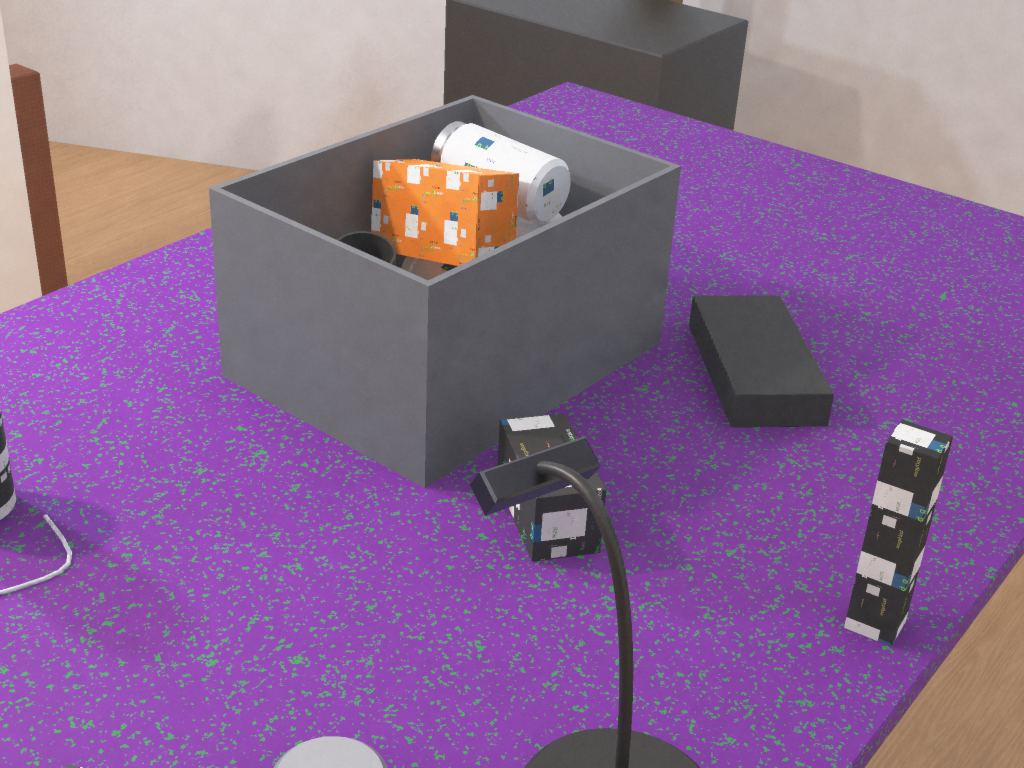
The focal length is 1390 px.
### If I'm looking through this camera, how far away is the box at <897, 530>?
1.13 m.

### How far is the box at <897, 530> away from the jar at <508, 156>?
0.62 m.

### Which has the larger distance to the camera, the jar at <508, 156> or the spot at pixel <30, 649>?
The jar at <508, 156>.

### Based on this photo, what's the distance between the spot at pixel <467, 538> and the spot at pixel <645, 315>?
0.40 m.

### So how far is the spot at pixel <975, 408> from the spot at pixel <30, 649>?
1.00 m.

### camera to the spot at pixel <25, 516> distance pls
1.28 m.

